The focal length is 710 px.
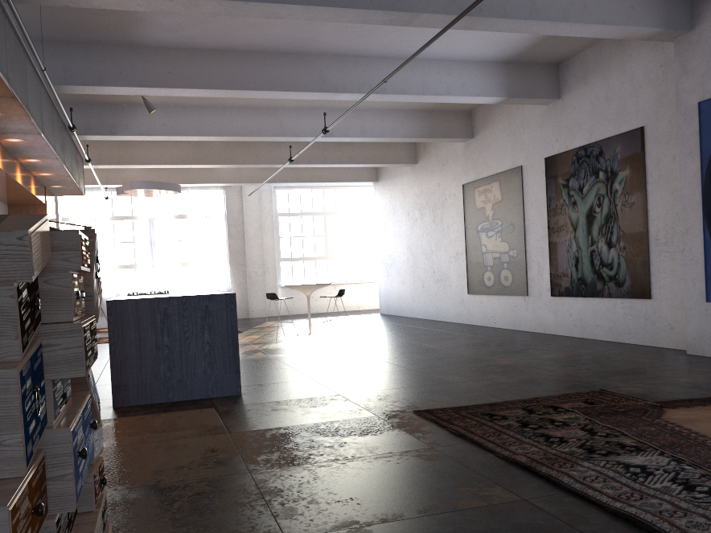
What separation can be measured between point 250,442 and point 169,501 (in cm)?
120

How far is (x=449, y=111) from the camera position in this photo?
42.8 feet

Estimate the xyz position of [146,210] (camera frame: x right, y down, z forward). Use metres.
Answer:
(-5.71, -1.53, 19.73)

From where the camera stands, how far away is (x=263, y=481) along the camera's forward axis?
3747mm

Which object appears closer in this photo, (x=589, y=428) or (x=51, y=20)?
(x=589, y=428)

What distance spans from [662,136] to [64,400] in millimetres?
7865

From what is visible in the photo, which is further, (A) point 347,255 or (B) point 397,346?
(A) point 347,255

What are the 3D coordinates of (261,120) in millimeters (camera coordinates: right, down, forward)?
(-1571, -2439, 12102)

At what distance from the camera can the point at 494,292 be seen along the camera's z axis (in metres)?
12.6

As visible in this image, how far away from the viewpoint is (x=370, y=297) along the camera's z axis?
2162 centimetres

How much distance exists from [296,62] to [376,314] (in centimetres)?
1016

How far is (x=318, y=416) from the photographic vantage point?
17.8 ft

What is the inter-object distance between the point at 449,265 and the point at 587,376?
7964mm

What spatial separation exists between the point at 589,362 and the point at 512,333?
380 centimetres

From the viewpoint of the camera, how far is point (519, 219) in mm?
11629

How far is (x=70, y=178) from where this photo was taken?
10.7 m

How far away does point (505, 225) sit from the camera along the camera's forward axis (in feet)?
39.7

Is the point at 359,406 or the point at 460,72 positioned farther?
the point at 460,72

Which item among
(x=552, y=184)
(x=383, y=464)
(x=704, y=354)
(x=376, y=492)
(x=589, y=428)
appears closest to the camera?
(x=376, y=492)

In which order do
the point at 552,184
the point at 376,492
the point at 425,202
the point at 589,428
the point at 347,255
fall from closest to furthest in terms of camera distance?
1. the point at 376,492
2. the point at 589,428
3. the point at 552,184
4. the point at 425,202
5. the point at 347,255

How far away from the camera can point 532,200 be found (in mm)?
11233

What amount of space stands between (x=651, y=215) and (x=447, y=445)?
5527 millimetres

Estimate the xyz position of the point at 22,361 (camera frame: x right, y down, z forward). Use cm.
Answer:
(-76, 22, 165)
